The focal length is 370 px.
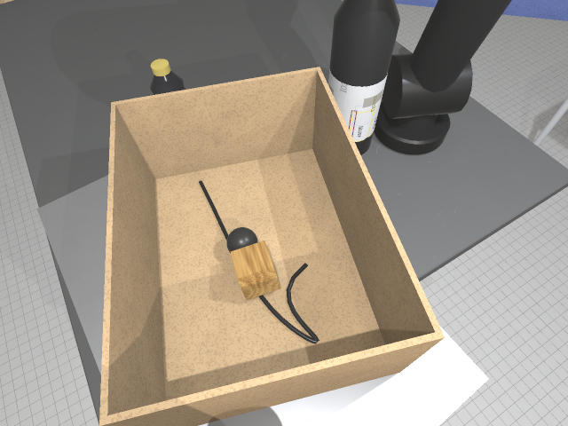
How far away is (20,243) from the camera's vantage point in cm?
167.3

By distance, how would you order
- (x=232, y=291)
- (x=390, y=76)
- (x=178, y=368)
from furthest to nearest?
(x=390, y=76) → (x=232, y=291) → (x=178, y=368)

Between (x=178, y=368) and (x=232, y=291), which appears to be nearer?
(x=178, y=368)

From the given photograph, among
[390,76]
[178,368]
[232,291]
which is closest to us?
[178,368]

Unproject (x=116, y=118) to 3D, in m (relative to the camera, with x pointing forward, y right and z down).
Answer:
(0.502, -0.227, -0.128)

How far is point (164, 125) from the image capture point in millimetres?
559

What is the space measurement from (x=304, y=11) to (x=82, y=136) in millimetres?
616

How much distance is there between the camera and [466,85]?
1.883 feet

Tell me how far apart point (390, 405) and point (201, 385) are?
0.234 metres

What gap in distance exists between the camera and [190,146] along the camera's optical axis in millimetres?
606

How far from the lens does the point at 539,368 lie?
1.331 metres

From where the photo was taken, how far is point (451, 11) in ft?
1.467

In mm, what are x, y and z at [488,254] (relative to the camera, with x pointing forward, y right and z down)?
(1582, 874, 176)

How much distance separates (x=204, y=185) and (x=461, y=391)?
484mm

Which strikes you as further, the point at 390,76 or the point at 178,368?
the point at 390,76

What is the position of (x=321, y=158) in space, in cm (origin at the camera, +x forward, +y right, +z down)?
(62.4, 6.4, -9.2)

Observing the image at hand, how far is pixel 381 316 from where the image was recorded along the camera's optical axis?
480 mm

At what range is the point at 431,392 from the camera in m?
0.458

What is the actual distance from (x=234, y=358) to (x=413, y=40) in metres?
2.529

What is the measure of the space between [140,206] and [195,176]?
0.473 feet

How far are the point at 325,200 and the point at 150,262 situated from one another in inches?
11.36

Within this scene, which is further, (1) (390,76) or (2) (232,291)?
(1) (390,76)

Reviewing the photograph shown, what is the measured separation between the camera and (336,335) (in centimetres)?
49.6
